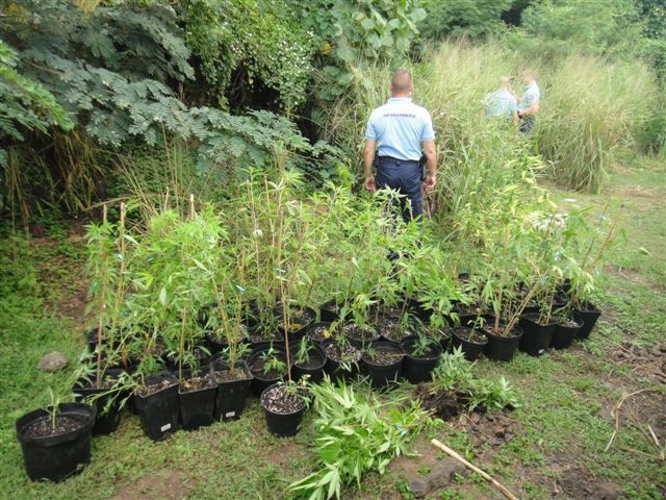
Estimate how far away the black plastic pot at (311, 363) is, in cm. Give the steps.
Endpoints: (313, 342), (313, 381)
True size ~ 24.0 cm
Apparent size = 381 - 342 = 39 px
Focal length ~ 470 px
Depth = focal length * true size / apparent size = 470 * 24.0 / 39 = 289.2 cm
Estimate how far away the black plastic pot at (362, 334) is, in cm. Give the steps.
Endpoints: (344, 330), (380, 337)
True size ~ 24.5 cm
Apparent size = sqrt((380 - 344)**2 + (337 - 330)**2) = 37 px
Depth = focal length * true size / apparent size = 470 * 24.5 / 37 = 311.2 cm
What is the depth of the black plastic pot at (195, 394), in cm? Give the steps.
Endpoints: (196, 370), (198, 429)
True size ~ 32.4 cm
Apparent size = sqrt((198 - 196)**2 + (429 - 370)**2) = 59 px
Depth = focal length * true size / apparent size = 470 * 32.4 / 59 = 258.1 cm
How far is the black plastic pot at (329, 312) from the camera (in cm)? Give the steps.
Endpoints: (331, 299), (331, 322)
True size ~ 17.5 cm
Apparent size = 322 - 299 = 23 px
Depth = focal length * true size / apparent size = 470 * 17.5 / 23 = 357.6 cm
